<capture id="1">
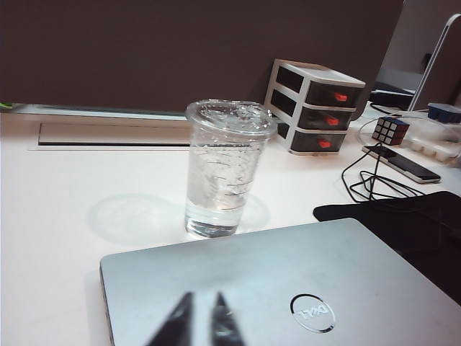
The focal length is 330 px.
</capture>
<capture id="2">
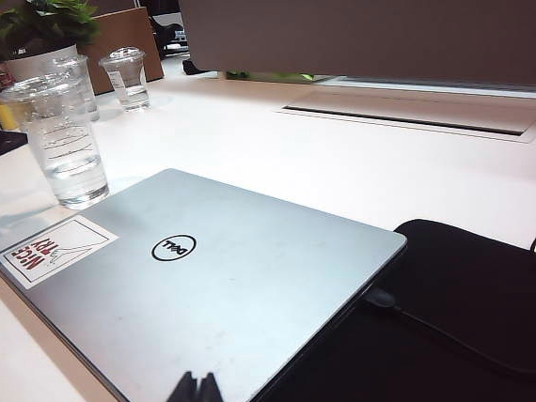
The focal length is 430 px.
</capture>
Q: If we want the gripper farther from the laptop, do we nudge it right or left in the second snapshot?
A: right
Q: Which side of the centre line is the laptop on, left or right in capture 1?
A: right
